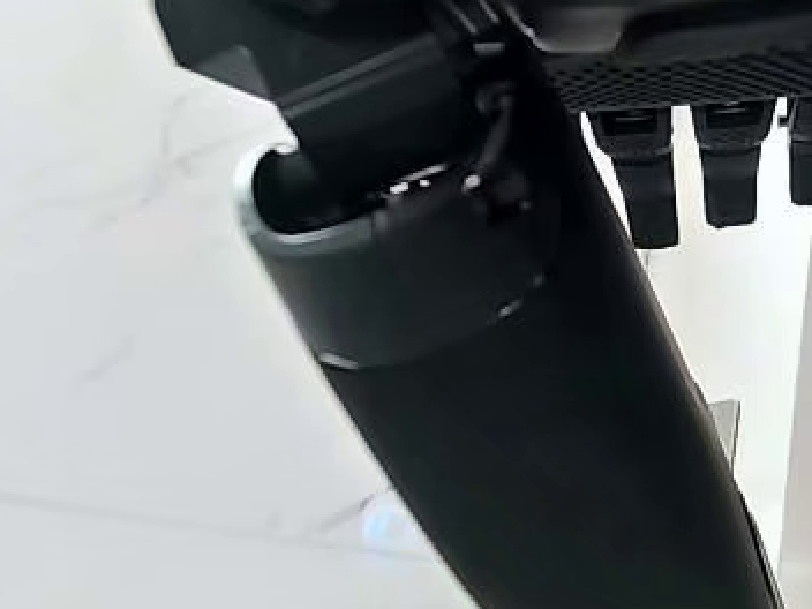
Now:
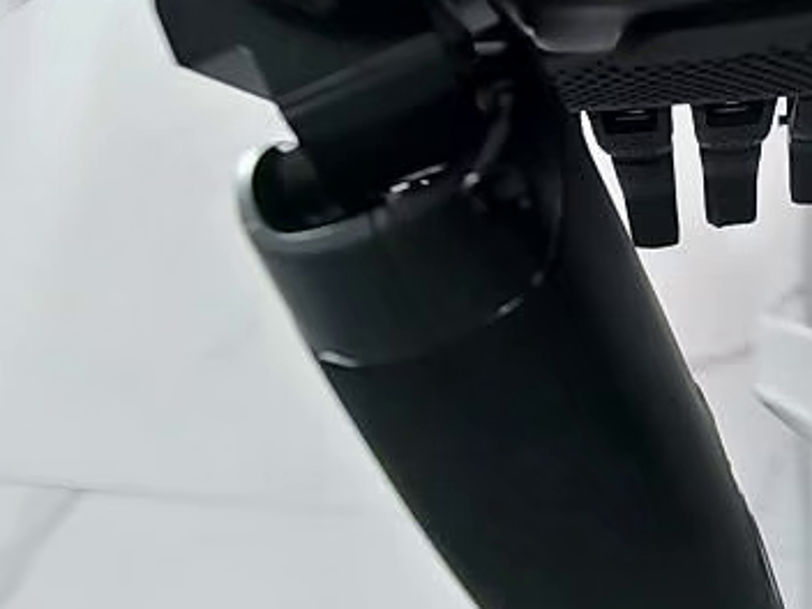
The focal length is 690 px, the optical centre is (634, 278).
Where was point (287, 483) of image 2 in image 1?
[151, 498]
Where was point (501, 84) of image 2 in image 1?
on the gripper
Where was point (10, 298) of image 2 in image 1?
out of view
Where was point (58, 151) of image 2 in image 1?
out of view
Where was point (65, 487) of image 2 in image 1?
out of view
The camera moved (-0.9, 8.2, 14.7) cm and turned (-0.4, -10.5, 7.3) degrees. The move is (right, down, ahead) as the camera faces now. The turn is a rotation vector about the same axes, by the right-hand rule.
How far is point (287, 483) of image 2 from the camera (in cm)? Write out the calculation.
Same point in image 1: (151, 498)
Lens distortion: small
With the camera's turn undone = (151, 498) rotated by (0.4, 10.5, -7.3) degrees = (347, 518)
Shift in x = 347 − 287 = 60 px
Pixels from centre = 347 − 634 = -287 px
Depth = (focal length × move right − pixels from centre × move ahead) ÷ shift = (690 × (-0.9) − (-287) × 14.7) ÷ 60 = (-621 − (-4218.9)) ÷ 60 = 3597.9 ÷ 60 = 60.0 cm
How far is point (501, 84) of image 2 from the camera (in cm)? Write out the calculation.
Same point in image 1: it moves with the camera, so can't triangulate
Depth ≈ 5.9 cm
